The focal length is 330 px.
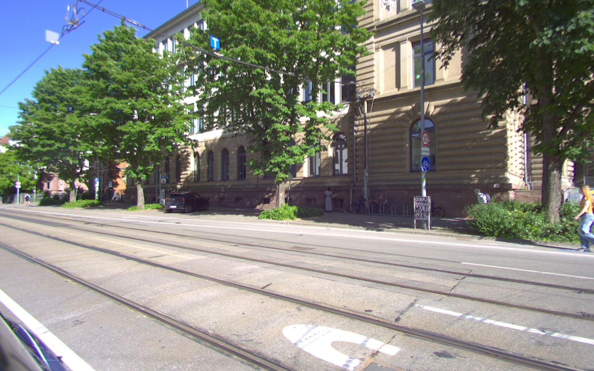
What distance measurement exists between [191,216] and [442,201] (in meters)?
15.8

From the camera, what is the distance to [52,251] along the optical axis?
8654 mm

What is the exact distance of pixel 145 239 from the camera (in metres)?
10.9

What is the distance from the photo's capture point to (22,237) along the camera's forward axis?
11.5 meters

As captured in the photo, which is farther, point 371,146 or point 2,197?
point 2,197

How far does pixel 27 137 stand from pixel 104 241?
3218 centimetres

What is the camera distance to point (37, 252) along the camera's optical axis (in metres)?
8.49

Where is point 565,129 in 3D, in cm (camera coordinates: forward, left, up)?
(1053, -863, 177)

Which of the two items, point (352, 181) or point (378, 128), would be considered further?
point (352, 181)

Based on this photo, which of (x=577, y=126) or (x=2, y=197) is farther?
(x=2, y=197)

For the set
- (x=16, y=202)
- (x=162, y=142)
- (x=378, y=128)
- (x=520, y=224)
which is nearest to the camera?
(x=520, y=224)

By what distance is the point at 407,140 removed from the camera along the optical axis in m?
19.0

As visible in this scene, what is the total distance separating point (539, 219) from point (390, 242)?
467cm

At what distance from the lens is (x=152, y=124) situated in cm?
2739

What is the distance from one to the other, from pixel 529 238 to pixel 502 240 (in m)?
0.72

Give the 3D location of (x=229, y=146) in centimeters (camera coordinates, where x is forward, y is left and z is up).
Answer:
(2935, 606, 339)

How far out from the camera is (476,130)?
16.7 metres

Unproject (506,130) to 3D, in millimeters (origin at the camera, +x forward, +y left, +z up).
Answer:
(15884, -10159, 2600)

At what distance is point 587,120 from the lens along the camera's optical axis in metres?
10.9

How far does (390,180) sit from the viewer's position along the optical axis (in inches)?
771

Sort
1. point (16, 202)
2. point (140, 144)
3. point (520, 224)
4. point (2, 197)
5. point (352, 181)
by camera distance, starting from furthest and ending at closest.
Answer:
point (2, 197), point (16, 202), point (140, 144), point (352, 181), point (520, 224)

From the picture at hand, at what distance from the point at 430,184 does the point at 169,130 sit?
19.9m

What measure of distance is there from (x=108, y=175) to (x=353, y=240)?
47102 mm
